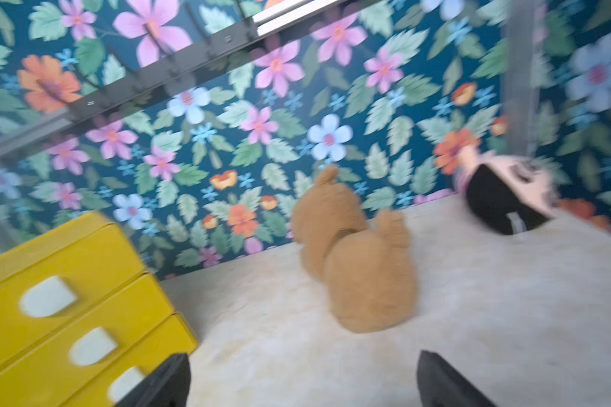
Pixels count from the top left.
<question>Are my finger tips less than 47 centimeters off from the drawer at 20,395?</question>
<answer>Yes.</answer>
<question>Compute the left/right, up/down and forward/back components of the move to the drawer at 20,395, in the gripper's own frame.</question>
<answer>Left: 29.0 centimeters, then down: 18.3 centimeters, then forward: 9.7 centimeters.</answer>
